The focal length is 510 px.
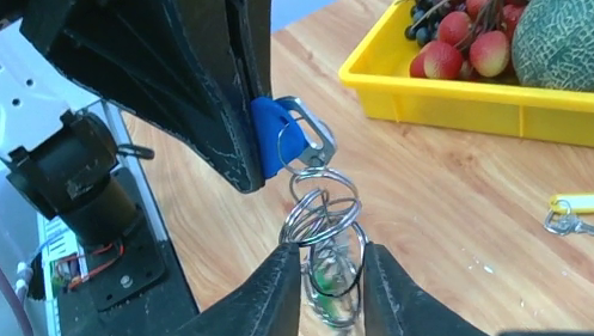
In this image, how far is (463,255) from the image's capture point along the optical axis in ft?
1.30

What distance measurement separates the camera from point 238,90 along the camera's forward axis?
0.15 metres

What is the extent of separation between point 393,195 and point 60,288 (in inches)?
13.29

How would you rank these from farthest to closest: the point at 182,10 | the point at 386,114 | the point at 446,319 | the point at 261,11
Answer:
the point at 386,114, the point at 261,11, the point at 182,10, the point at 446,319

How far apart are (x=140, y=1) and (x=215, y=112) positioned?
3.7cm

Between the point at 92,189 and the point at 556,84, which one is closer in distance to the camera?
the point at 556,84

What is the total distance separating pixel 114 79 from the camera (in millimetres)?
168

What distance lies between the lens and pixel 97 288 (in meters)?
0.49

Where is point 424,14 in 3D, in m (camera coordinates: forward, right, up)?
(0.583, 0.147, 0.174)

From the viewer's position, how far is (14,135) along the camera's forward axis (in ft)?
1.36

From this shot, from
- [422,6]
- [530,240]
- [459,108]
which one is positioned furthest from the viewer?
[422,6]

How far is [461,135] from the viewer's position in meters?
0.50

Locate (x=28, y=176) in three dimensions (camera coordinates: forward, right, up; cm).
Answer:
(43.3, -21.9, -0.7)

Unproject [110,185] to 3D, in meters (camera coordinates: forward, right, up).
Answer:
(0.501, -0.177, -0.018)

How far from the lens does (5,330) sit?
49.6 centimetres

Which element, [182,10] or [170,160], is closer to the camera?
[182,10]

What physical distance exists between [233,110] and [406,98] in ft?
1.23

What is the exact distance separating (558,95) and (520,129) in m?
0.06

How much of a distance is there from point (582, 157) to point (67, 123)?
439 millimetres

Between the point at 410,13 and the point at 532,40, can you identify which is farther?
the point at 410,13

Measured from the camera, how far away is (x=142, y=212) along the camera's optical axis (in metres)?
0.55

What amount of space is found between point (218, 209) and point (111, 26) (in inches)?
15.47

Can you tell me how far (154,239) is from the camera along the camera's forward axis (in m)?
0.52
